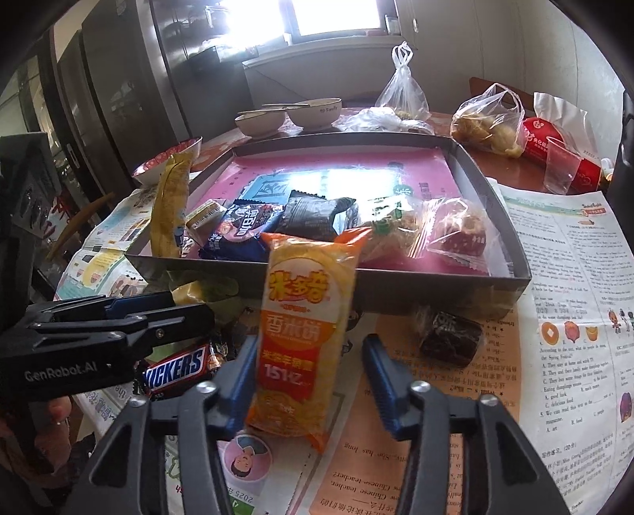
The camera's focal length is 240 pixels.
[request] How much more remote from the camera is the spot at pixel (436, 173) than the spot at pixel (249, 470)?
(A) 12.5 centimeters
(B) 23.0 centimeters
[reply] A
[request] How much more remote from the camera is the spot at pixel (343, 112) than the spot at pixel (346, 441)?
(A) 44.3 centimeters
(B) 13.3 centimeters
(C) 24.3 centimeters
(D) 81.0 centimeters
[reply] A
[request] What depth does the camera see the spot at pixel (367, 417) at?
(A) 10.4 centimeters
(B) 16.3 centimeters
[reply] A
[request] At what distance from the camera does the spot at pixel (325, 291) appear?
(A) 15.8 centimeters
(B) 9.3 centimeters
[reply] B
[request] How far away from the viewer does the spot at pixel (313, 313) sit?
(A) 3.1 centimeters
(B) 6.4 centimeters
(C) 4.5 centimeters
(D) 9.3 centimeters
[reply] D
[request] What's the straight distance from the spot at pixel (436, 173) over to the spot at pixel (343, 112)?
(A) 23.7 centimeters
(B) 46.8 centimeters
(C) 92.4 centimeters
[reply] B
